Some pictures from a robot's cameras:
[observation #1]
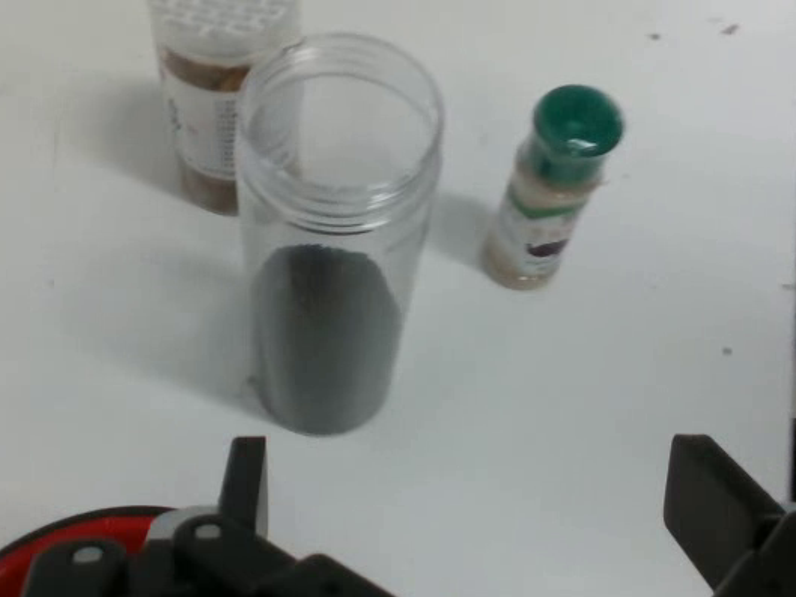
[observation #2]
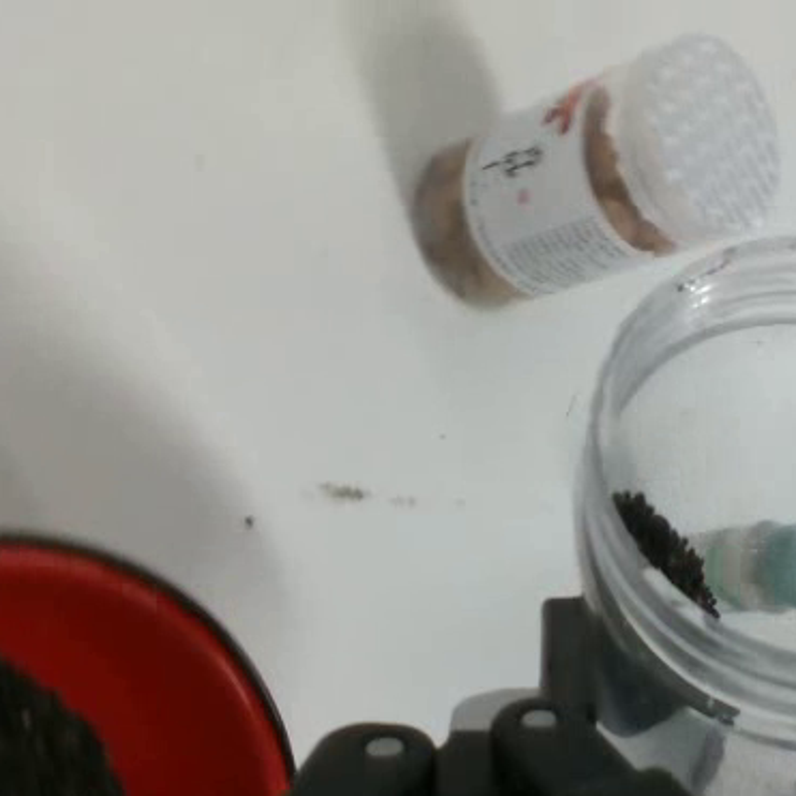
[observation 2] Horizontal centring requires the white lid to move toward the left.
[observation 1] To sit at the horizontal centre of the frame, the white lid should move right.
